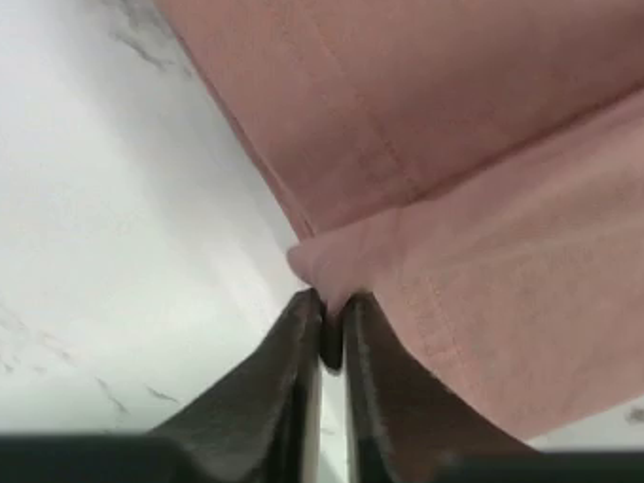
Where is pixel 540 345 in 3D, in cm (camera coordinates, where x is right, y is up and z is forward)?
(5.6, -2.7, 19.0)

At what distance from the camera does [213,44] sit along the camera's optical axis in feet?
0.505

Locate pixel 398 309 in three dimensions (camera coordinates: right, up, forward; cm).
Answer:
(1.9, -1.6, 18.1)

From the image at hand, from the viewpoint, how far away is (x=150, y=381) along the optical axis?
20.2cm

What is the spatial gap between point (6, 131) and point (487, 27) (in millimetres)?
108

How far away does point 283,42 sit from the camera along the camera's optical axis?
15.4 centimetres

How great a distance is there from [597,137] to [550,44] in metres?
0.023

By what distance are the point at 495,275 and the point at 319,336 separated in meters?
0.078

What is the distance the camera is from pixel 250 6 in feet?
0.494

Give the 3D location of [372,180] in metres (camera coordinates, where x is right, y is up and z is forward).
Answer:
(0.011, 0.014, 0.168)

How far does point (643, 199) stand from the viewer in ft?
0.545

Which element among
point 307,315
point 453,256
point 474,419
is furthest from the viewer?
point 453,256

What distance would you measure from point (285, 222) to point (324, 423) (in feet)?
0.291

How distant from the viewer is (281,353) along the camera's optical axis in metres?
0.107

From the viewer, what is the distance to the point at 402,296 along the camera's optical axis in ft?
0.588

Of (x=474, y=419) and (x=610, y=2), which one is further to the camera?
(x=610, y=2)

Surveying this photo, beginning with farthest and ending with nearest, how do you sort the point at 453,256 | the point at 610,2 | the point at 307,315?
the point at 453,256
the point at 610,2
the point at 307,315

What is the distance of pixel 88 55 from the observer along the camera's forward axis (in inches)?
6.21

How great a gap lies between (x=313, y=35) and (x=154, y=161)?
47 millimetres

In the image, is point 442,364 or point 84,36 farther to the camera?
point 442,364

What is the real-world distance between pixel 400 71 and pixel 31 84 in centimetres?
8.0

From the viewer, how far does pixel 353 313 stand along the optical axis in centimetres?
12.6

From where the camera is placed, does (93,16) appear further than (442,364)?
No
